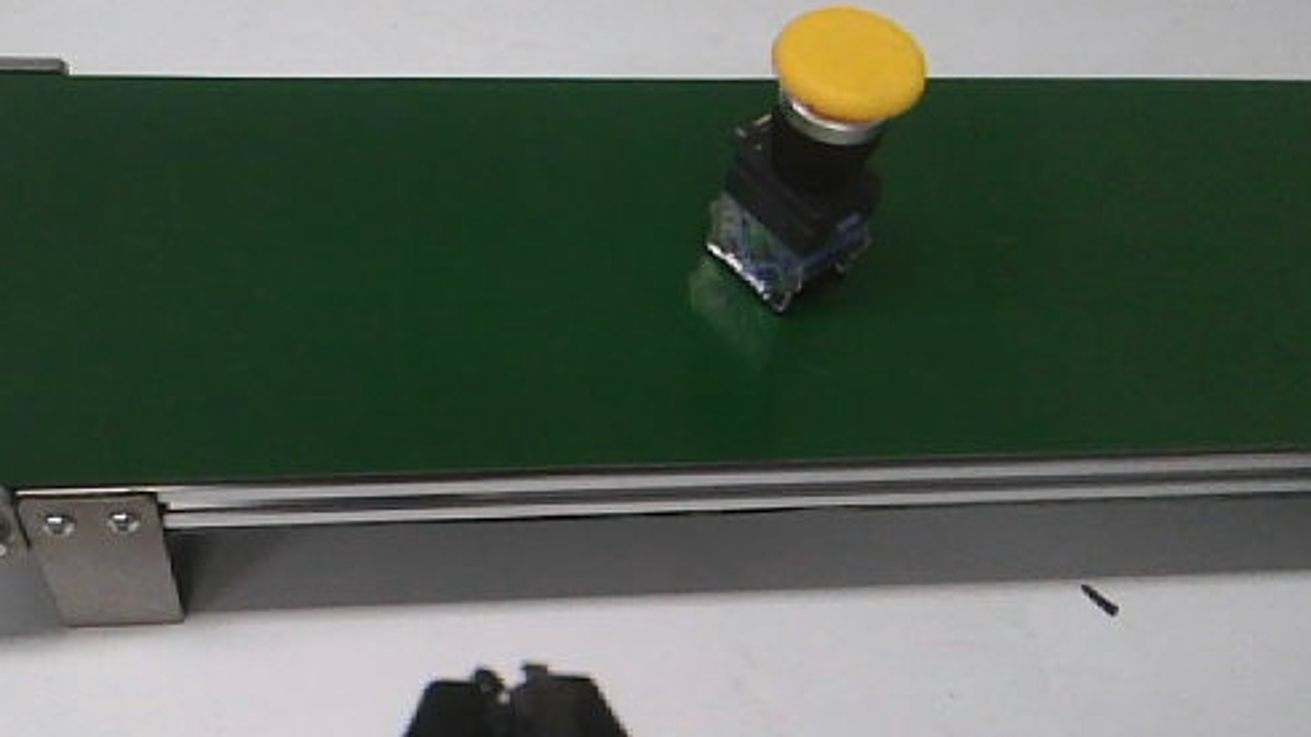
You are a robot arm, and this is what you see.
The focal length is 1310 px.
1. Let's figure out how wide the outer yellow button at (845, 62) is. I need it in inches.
1.5
